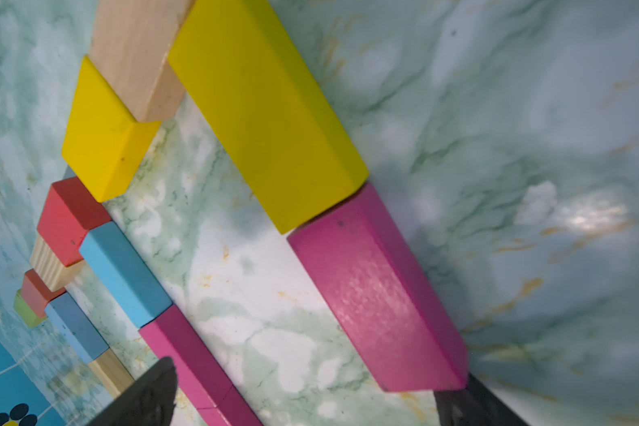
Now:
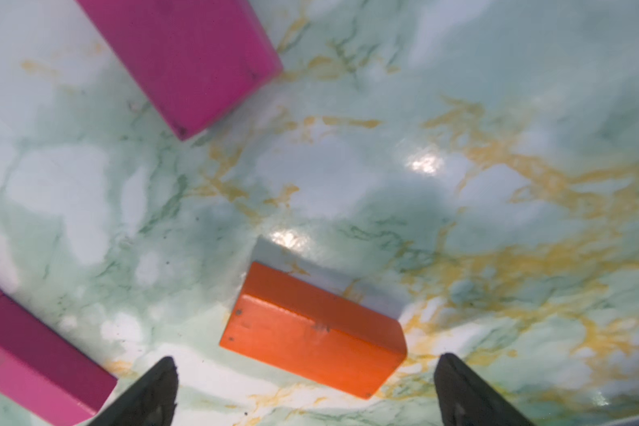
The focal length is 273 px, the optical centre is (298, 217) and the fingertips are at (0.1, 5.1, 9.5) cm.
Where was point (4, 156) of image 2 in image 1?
[254, 326]
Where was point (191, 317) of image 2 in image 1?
out of view
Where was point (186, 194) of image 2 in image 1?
[367, 382]
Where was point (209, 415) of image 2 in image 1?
out of view
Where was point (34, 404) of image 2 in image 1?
out of view
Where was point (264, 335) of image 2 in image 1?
out of view
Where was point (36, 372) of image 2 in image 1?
out of view
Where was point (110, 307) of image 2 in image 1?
[294, 418]
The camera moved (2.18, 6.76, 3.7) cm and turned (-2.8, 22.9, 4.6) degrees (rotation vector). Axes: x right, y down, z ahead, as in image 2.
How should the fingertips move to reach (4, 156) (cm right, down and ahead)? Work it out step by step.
In image 1: (254, 326)
Lens distortion: small
With the camera's turn undone = (254, 326) rotated by (2.8, -22.9, -4.6) degrees = (140, 334)
Disparity in y = 334 - 156 = 178 px
Pixels from centre = 334 - 217 = 117 px
Depth = (focal length · move down - pixels from centre · move ahead) / disparity = (273 · 6.76 - 117 · 3.7) / 178 = (1845.48 - 432.9) / 178 = 1412.58 / 178 = 7.9 cm
Right of the camera ≈ -8.6 cm
Down from the camera ≈ -1.6 cm
Offset = (right, down, depth) - fingertips = (-8.6, -1.6, 7.9) - (0.1, 5.1, 9.5) = (-8.7, -6.7, -1.6) cm
Between the fingers? no
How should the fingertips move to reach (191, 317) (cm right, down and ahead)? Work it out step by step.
In image 1: out of view, so can't triangulate
Depth by eye ≈ 11.2 cm
Right of the camera ≈ -4.4 cm
Down from the camera ≈ 3.9 cm
Offset = (right, down, depth) - fingertips = (-4.4, 3.9, 11.2) - (0.1, 5.1, 9.5) = (-4.5, -1.2, 1.7) cm
Between the fingers? no
